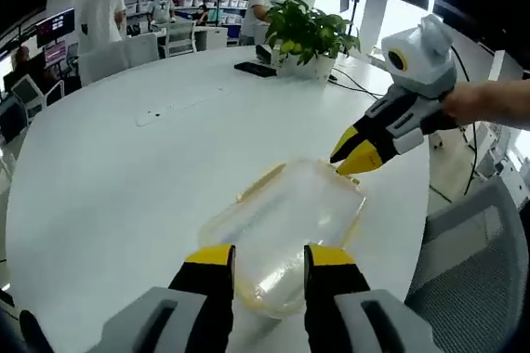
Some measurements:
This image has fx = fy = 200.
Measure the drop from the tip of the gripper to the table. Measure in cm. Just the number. 10.9
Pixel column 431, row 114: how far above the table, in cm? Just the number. 18.8
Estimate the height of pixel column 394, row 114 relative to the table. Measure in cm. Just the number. 15.9
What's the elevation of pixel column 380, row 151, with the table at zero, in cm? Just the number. 13.4
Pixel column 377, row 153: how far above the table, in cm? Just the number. 13.1
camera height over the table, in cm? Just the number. 22.7
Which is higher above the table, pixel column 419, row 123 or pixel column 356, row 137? pixel column 419, row 123
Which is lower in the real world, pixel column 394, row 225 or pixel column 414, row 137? pixel column 394, row 225
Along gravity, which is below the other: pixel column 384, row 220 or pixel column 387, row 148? pixel column 384, row 220
